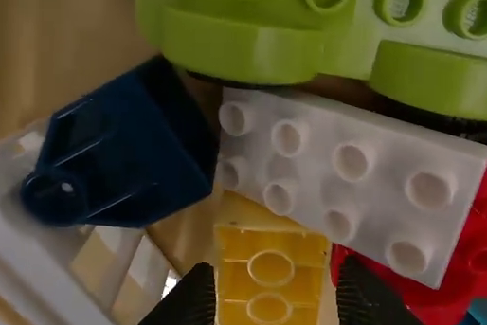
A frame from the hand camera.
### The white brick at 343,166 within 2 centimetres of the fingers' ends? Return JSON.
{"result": false}

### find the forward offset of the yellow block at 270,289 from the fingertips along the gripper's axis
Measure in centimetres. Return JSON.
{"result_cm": 0.6}

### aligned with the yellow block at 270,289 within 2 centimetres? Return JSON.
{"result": true}

